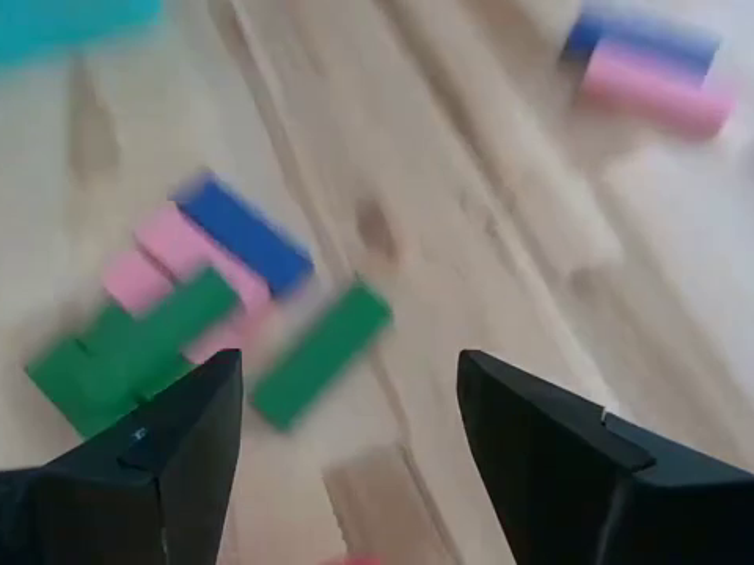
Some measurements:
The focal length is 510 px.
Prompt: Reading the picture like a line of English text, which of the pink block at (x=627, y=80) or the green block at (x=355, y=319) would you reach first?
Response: the green block

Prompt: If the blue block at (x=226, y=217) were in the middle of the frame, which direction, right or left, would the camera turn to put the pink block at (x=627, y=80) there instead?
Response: right

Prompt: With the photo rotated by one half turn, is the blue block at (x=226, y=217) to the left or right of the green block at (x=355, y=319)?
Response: right

